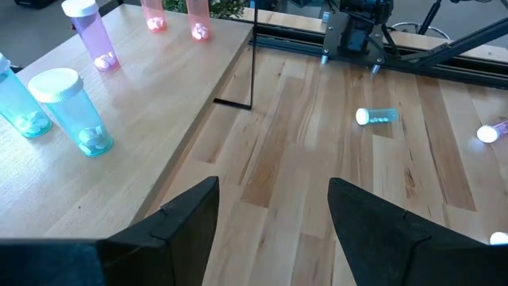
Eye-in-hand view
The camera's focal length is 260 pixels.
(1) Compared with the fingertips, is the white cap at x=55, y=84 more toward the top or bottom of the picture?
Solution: top
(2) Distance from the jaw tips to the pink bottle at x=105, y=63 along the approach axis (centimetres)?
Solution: ~17.7 cm
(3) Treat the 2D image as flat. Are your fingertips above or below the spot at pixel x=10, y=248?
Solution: above
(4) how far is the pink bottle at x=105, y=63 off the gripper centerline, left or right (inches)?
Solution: left 6.5 in
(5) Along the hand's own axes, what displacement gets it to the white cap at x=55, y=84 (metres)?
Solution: left 0.130 m / up 0.037 m / forward 0.058 m
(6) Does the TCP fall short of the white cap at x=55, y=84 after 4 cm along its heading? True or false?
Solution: true
